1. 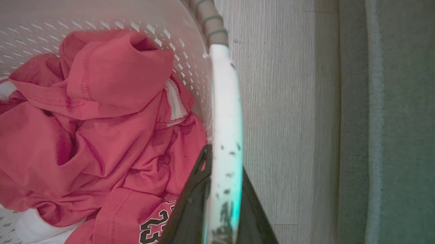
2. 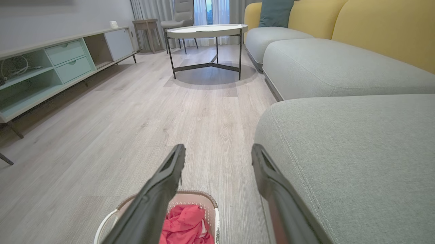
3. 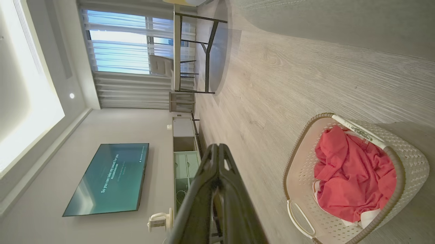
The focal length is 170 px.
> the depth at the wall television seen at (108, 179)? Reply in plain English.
The depth is 227.1 cm.
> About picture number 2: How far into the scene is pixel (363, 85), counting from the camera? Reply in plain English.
I'd say 59.5 cm.
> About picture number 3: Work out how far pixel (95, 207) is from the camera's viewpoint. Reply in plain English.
Around 192.8 cm.
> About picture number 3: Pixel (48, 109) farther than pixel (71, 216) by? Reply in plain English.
Estimated 92.8 cm.
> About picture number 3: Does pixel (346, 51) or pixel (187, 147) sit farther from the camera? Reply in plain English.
Pixel (187, 147), I'd say.
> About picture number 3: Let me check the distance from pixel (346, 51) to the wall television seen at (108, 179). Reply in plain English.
roughly 276.3 cm
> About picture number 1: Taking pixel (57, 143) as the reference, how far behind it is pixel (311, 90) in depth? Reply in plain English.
Approximately 7.1 cm.
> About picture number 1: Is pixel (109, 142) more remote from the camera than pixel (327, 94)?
no
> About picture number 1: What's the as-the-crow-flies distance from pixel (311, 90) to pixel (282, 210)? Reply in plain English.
Estimated: 17.0 cm.
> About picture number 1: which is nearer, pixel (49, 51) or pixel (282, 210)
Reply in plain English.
Pixel (49, 51) is in front.
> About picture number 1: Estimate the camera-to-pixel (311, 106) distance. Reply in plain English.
The depth is 23.3 cm.
